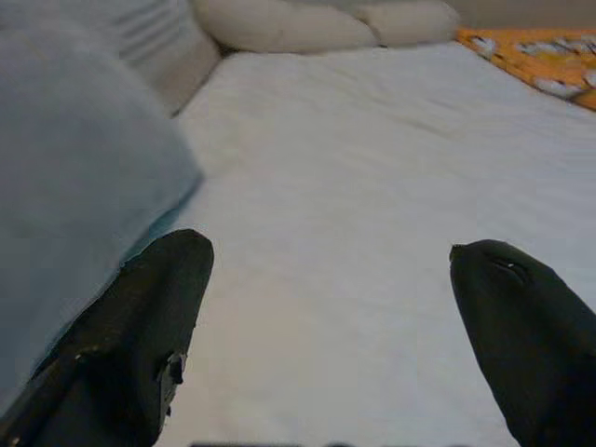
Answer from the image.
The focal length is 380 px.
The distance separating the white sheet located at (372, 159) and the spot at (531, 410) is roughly 51.7 cm.
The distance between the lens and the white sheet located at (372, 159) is 56.7 cm.
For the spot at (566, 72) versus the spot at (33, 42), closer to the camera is the spot at (33, 42).
